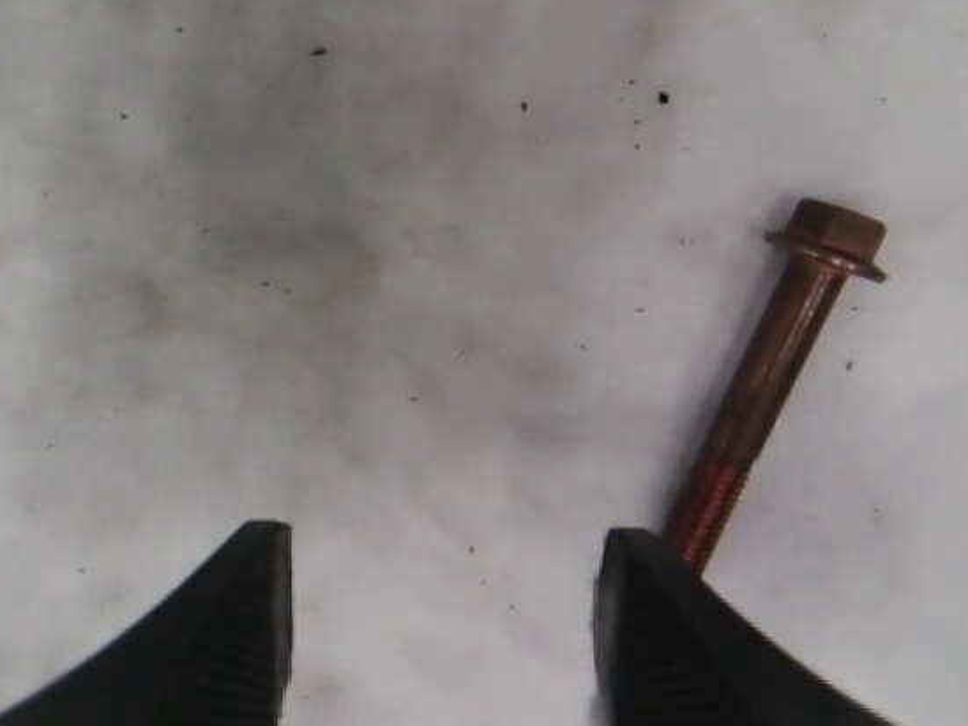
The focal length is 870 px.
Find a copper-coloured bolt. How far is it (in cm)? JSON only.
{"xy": [774, 375], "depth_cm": 15.3}
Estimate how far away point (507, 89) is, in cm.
15.7
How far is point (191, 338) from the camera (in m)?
0.169
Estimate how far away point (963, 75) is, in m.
0.149
